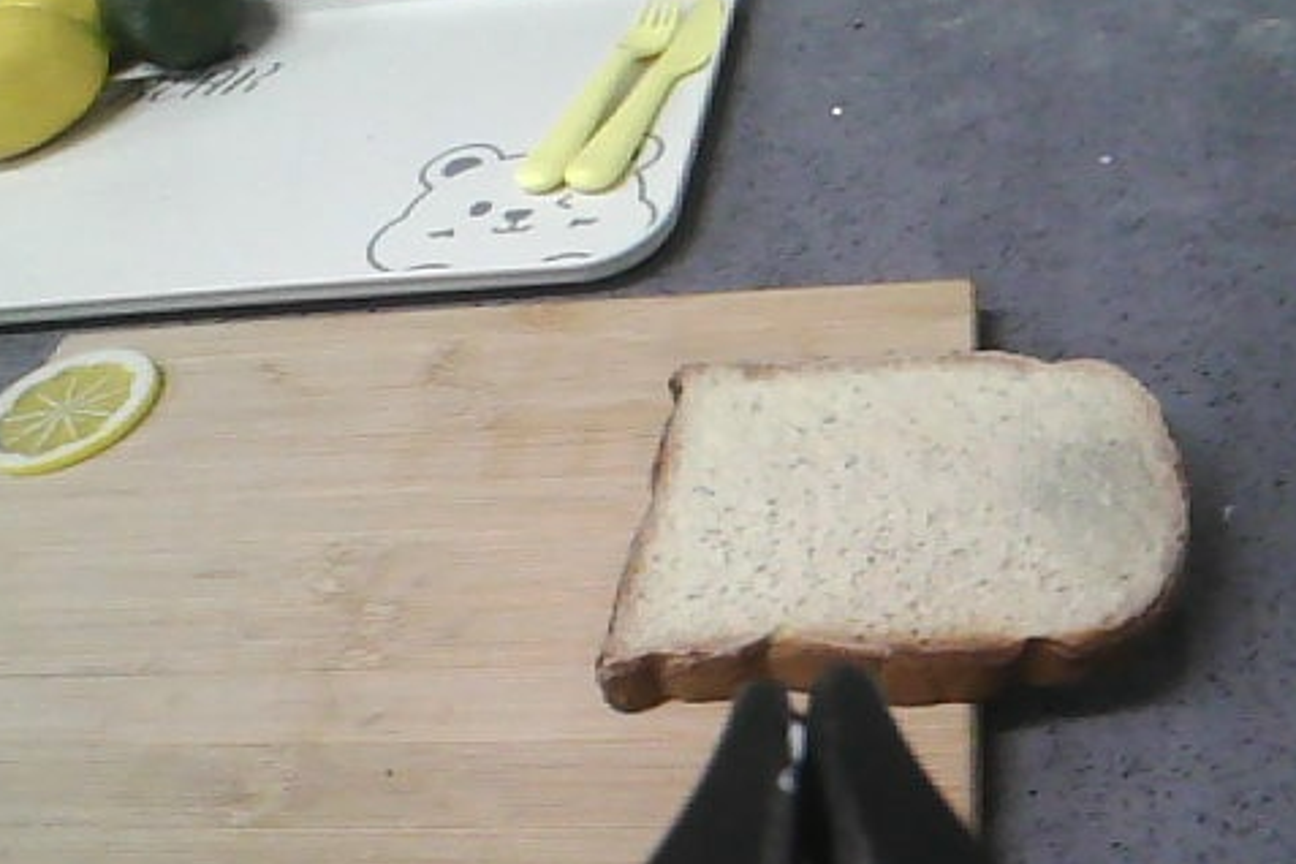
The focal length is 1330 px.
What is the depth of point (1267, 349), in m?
0.41
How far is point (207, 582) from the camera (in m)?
0.38
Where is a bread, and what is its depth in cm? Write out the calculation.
Position in the image: (903, 520)
Edges: (637, 534), (1188, 523)
Apparent size = √((1188 - 637)² + (534 - 523)²) = 551 px
Physical size ≈ 13.6 cm
Depth = focal length · physical size / apparent size = 1330 · 13.6 / 551 = 32.8 cm
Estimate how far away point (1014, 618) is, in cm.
30.5
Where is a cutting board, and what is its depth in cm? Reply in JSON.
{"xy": [343, 609], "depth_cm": 36.3}
